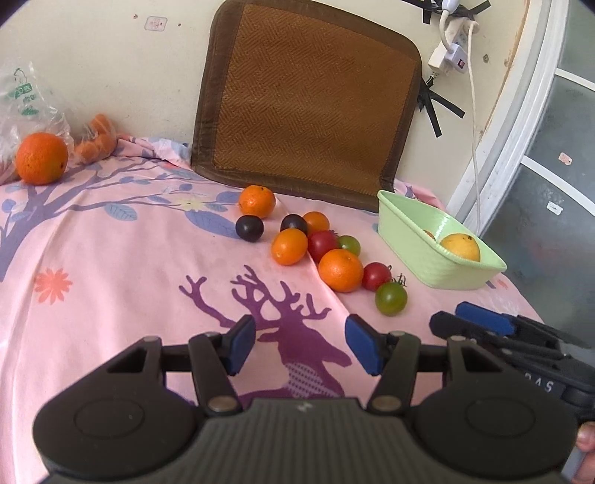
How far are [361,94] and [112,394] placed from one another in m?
0.50

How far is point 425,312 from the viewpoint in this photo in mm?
251

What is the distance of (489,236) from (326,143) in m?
0.46

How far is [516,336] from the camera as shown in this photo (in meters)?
0.17

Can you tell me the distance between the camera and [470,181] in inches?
23.97

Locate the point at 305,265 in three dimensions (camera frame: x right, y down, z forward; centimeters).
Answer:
(0.1, 0.8, 24.7)

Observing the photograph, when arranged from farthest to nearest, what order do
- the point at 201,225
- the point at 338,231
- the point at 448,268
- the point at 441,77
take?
the point at 441,77, the point at 338,231, the point at 448,268, the point at 201,225

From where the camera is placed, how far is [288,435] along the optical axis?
0.156 feet

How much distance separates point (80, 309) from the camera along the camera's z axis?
0.13 meters

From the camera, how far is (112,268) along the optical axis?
0.16m

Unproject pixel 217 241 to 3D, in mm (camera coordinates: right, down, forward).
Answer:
(-75, -13, 234)

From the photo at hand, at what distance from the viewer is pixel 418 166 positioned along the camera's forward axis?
571 mm

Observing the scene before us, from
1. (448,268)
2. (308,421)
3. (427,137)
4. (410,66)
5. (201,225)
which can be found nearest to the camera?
(308,421)

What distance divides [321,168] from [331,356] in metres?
0.37

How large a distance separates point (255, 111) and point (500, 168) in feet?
1.89

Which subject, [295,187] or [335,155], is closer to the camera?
[295,187]

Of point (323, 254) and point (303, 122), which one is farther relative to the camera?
point (303, 122)

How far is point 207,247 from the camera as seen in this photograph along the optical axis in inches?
8.74

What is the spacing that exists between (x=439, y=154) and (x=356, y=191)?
0.27 metres

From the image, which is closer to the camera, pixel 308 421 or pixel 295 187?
pixel 308 421

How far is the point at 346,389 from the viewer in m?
0.15

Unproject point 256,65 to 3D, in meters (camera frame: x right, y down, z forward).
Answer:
(-0.073, -0.290, 0.345)

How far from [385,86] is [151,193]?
41.6cm
